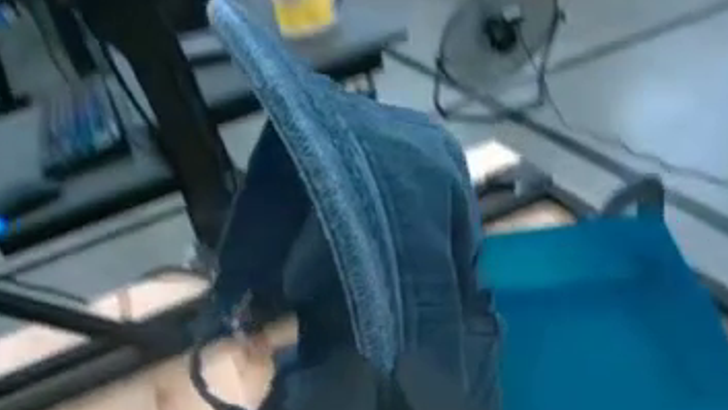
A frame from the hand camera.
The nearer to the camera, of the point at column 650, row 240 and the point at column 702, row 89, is the point at column 650, row 240.
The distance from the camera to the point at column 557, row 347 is 64.8 centimeters.
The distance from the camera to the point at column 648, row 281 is 69.2 centimeters.
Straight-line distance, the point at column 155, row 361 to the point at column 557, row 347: 43.4 centimeters.
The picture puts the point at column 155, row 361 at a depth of 73.2 centimeters.
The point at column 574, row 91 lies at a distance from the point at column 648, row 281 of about 262.3 centimeters.
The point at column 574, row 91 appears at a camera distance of 316.4 centimeters.
